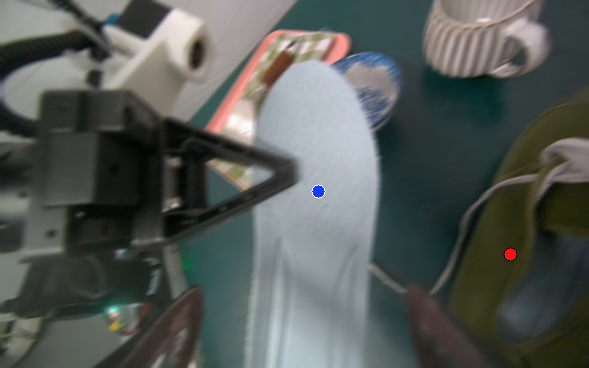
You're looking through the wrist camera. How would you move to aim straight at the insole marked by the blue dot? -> Right: 0.012 meters, up: 0.025 meters
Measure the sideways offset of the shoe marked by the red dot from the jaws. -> Right: 0.166 meters
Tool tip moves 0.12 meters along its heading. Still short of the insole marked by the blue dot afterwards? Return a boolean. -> False
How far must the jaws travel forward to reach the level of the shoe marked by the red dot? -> Around 0.059 meters
